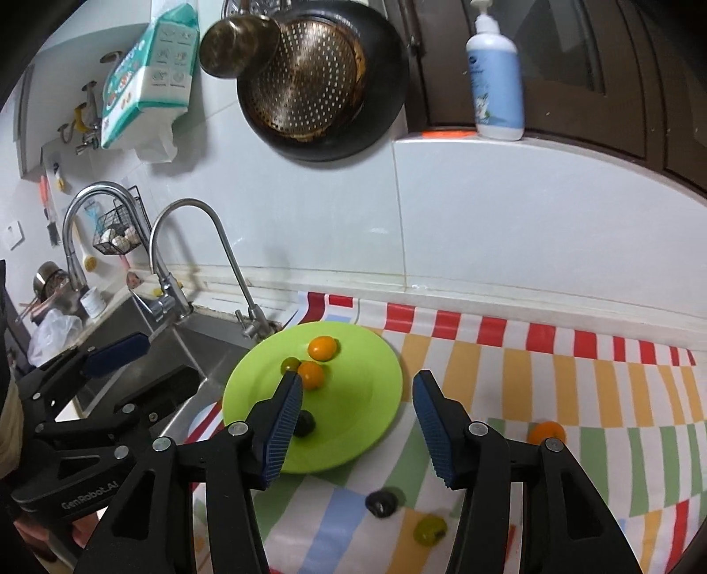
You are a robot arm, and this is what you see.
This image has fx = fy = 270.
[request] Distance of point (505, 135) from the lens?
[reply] approximately 22.5 cm
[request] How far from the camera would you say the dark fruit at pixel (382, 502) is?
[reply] approximately 18.2 cm
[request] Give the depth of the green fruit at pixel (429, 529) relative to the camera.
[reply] approximately 15.3 cm
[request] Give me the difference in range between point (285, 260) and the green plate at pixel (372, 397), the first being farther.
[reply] approximately 16.5 cm
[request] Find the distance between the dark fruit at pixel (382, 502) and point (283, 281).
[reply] approximately 37.9 cm
